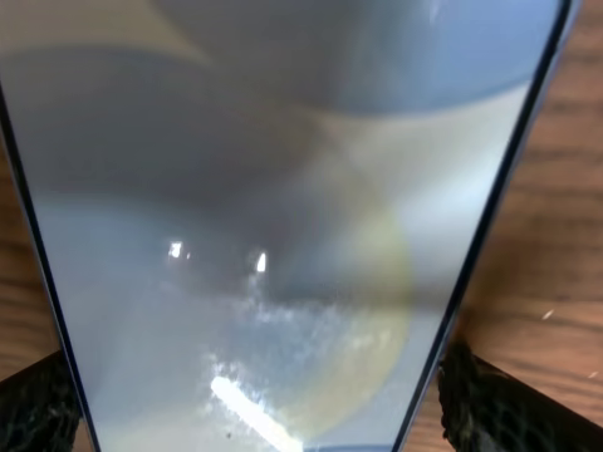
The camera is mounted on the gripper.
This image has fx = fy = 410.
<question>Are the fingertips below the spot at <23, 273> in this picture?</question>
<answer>Yes.</answer>
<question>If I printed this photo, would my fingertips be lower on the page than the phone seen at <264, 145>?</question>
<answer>Yes.</answer>
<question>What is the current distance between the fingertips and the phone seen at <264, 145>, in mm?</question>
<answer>About 55mm.</answer>
